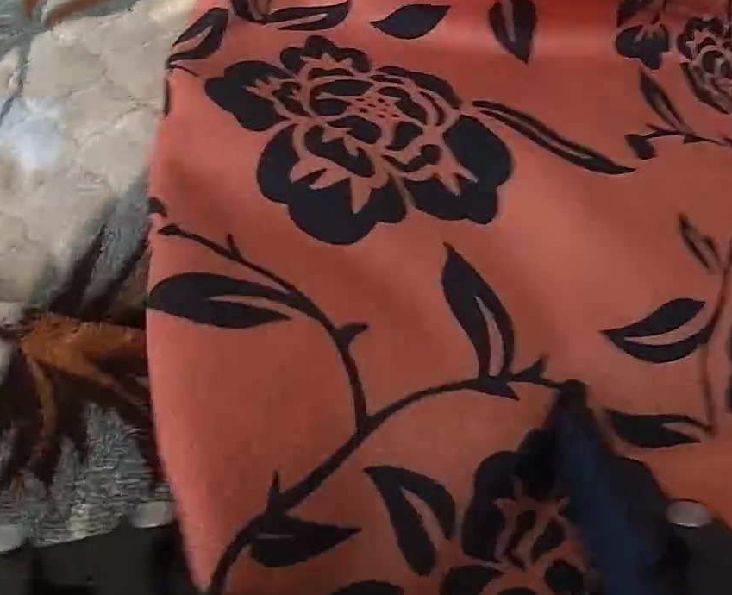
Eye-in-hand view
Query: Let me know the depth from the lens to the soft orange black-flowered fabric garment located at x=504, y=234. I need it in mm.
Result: Roughly 126mm from the viewpoint.
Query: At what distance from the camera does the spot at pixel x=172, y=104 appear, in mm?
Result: 128mm from the camera.
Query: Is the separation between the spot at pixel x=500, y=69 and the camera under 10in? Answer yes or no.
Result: yes
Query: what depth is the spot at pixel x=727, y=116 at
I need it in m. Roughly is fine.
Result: Depth: 0.16m.
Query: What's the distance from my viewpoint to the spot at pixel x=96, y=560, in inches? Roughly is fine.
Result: Somewhere near 3in.
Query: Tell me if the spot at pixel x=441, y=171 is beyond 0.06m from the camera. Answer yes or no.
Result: yes
